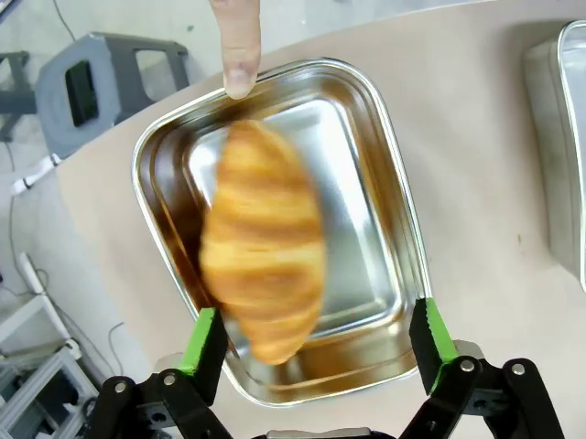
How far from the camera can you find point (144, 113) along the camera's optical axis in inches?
7.81

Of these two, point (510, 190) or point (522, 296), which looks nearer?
point (510, 190)

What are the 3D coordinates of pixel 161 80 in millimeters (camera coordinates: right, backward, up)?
(-444, -991, 488)

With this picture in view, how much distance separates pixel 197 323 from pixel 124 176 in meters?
0.13

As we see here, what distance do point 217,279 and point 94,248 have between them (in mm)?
143

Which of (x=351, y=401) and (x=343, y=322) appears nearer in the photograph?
(x=343, y=322)

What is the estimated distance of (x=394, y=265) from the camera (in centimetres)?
21.4

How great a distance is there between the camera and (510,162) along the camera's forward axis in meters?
0.19

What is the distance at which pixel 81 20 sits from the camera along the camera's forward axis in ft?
3.19

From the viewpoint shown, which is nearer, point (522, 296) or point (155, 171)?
point (155, 171)

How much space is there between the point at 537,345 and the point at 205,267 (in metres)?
0.30

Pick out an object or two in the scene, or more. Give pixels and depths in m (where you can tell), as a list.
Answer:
- bread (263, 248): 0.156 m
- container (384, 174)

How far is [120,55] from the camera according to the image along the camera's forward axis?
2.102ft

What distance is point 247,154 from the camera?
0.15m

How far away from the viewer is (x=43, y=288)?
130.2 centimetres

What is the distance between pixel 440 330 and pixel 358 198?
110 millimetres

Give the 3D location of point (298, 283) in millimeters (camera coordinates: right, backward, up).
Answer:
(2, -164, -29)

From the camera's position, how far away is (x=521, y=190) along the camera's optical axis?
198 millimetres
